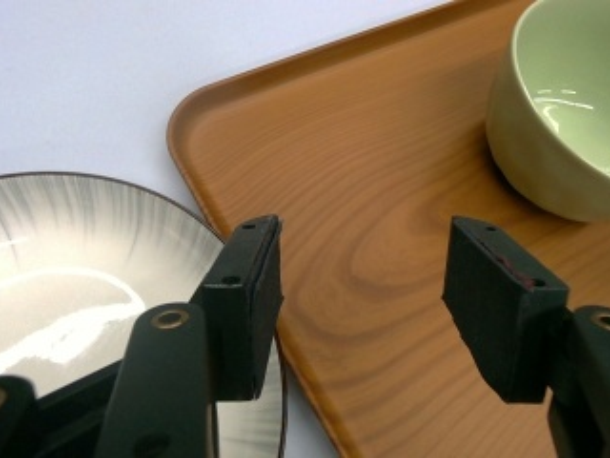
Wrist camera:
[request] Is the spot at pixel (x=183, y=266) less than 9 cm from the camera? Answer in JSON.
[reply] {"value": false}
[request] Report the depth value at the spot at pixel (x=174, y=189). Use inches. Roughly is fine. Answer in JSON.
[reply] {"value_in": 8}
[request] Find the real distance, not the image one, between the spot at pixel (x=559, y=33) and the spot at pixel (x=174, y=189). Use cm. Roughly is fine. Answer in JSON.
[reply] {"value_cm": 22}
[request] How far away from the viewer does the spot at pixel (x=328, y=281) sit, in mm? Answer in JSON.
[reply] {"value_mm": 194}
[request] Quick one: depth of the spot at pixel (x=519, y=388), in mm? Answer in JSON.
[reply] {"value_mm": 76}
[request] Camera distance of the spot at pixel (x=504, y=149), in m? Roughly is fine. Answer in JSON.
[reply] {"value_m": 0.20}
